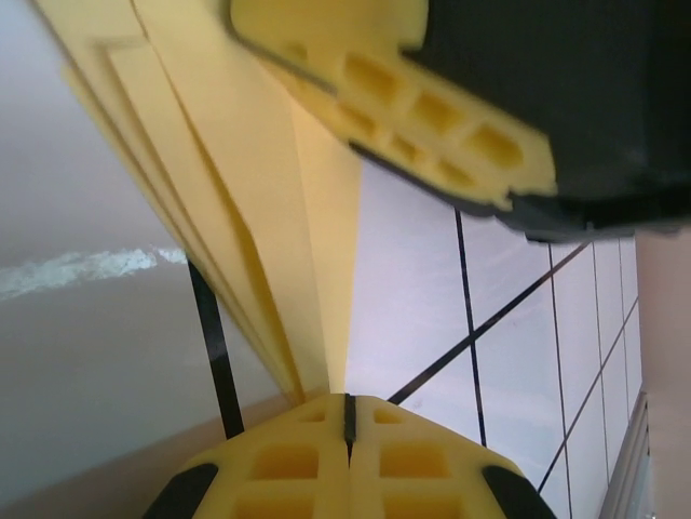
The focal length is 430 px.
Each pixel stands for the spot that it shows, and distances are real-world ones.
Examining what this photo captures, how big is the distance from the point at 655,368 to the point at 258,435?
564 mm

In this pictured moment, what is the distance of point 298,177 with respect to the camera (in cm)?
9.4

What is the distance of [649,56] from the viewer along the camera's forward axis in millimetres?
55

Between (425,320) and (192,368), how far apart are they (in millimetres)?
78

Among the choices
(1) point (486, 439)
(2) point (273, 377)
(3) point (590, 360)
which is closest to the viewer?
(2) point (273, 377)

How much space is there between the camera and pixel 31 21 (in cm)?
5.8

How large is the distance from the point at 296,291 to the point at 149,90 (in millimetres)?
47

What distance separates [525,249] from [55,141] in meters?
0.187

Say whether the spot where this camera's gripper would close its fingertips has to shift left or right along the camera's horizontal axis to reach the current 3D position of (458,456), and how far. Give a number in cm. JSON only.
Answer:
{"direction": "right", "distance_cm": 1.6}

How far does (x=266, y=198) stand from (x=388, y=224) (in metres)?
0.042

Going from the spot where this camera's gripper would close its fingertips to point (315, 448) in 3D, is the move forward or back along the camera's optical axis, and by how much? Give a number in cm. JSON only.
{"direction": "back", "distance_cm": 2.3}

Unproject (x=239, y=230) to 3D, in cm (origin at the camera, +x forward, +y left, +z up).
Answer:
(8.2, 2.0, 0.6)

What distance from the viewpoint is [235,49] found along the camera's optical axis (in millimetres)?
81

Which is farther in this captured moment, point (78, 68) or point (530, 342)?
point (530, 342)

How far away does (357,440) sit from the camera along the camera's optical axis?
7.1cm

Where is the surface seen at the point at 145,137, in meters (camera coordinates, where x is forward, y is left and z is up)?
(0.069, 0.032, 0.020)

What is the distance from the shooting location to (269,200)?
0.088 m

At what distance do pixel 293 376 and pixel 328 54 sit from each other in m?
0.064

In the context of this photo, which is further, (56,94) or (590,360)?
(590,360)

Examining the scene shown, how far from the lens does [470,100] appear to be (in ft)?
0.201

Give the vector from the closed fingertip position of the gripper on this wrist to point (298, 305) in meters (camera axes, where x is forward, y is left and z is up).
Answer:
(0.000, 0.011, 0.025)

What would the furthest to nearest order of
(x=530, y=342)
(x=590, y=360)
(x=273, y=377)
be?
1. (x=590, y=360)
2. (x=530, y=342)
3. (x=273, y=377)

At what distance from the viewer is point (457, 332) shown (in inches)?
5.83

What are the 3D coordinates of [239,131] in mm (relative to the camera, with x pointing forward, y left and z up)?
(82, 20, 25)

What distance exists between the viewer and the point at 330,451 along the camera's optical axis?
68mm

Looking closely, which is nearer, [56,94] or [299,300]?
[56,94]

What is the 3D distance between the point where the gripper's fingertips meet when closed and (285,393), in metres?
0.015
